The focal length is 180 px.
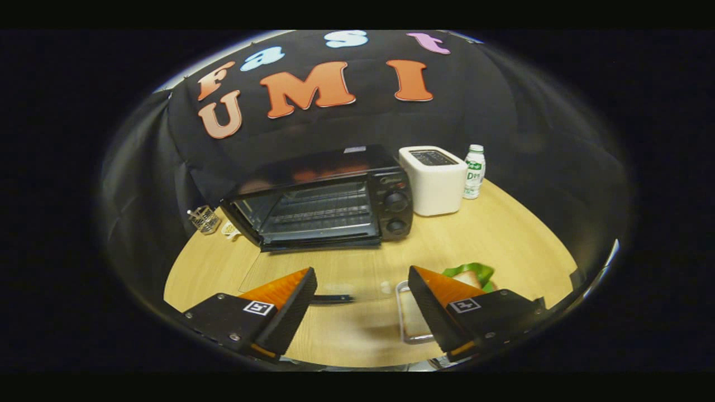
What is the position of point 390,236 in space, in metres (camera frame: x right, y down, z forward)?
(0.057, 0.065, 0.364)

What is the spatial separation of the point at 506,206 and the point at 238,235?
2.713ft

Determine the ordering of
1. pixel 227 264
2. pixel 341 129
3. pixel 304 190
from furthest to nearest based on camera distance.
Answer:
pixel 341 129 > pixel 227 264 > pixel 304 190

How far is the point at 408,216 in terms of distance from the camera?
325mm

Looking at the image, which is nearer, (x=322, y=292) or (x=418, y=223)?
(x=322, y=292)

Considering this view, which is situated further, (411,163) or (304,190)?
(411,163)

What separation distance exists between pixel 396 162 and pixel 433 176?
0.369 feet

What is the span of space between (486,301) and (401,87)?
720mm

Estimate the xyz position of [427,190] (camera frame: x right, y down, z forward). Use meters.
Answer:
(0.141, -0.044, 0.380)

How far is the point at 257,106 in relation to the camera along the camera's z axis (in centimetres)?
52.6

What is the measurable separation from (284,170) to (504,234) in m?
0.530

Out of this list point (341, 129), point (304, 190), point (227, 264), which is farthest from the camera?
point (341, 129)

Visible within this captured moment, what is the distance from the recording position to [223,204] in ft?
0.911

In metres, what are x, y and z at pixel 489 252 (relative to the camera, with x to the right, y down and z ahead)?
(0.267, 0.105, 0.307)

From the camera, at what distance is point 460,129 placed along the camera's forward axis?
24.24 inches

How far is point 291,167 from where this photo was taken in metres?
0.361

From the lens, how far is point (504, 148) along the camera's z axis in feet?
2.109

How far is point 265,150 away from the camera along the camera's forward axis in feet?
2.196

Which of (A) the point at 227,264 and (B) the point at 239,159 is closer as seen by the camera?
(A) the point at 227,264

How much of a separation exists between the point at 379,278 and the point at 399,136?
59.0 centimetres

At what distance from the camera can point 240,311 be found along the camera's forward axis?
0.060 m

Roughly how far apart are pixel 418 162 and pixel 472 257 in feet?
0.858

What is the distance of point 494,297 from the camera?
0.068 meters
